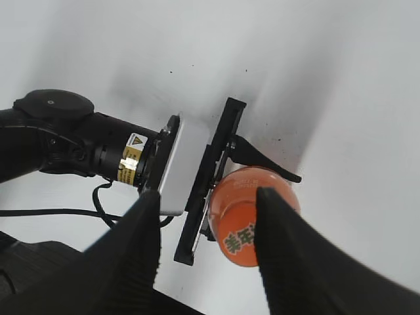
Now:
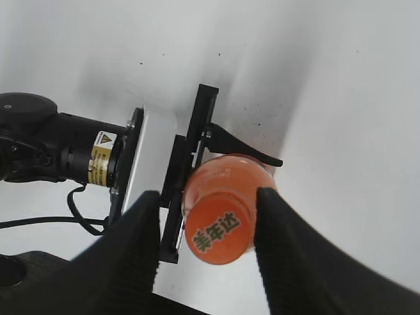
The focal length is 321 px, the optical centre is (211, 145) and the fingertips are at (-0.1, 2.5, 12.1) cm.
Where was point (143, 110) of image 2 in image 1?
[179, 118]
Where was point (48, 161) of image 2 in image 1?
[83, 157]
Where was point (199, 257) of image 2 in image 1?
[228, 258]
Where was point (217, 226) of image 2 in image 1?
[248, 231]
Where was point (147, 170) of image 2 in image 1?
[178, 174]
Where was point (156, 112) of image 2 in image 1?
[191, 121]
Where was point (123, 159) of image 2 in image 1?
[155, 161]
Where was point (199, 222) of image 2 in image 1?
[230, 226]
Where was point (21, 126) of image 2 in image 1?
[59, 122]
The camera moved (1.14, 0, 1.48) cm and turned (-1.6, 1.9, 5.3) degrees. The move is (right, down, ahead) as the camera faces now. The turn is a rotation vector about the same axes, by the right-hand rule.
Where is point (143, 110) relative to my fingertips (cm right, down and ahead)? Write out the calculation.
Same point in image 1: (179, 118)
Lens distortion: small
Without the rotation = (179, 118) rotated by (1.6, -1.9, -5.3) degrees = (165, 112)
Disparity in x = 165 - 143 = 22 px
Pixels from centre = 165 - 211 = -46 px
Depth = (focal length * move right - pixels from centre * move ahead) / disparity = (321 * 1.14 - (-46) * 1.48) / 22 = (365.94 - (-68.08)) / 22 = 434.02 / 22 = 19.7 cm
Right of the camera = (x - centre x) * depth / focal length = (143 - 211) * 19.7 / 321 = -4.2 cm
Down from the camera = (y - centre y) * depth / focal length = (110 - 145) * 19.7 / 321 = -2.1 cm
Offset = (right, down, depth) - fingertips = (-4.2, -2.1, 19.7) - (-0.1, 2.5, 12.1) = (-4.1, -4.6, 7.6) cm
Is that point where the fingertips would close? no
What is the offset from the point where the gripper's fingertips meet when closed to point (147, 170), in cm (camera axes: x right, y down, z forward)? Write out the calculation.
Same point in image 1: (178, 174)
Lens distortion: small
Without the rotation = (178, 174) rotated by (1.6, -1.9, -5.3) degrees = (170, 169)
Disparity in x = 170 - 147 = 23 px
Pixels from centre = 170 - 211 = -41 px
Depth = (focal length * move right - pixels from centre * move ahead) / disparity = (321 * 1.14 - (-41) * 1.48) / 23 = (365.94 - (-60.68)) / 23 = 426.62 / 23 = 18.5 cm
Right of the camera = (x - centre x) * depth / focal length = (147 - 211) * 18.5 / 321 = -3.7 cm
Down from the camera = (y - centre y) * depth / focal length = (170 - 145) * 18.5 / 321 = 1.4 cm
Offset = (right, down, depth) - fingertips = (-3.7, 1.4, 18.5) - (-0.1, 2.5, 12.1) = (-3.6, -1.1, 6.4) cm
Is that point where the fingertips would close? no
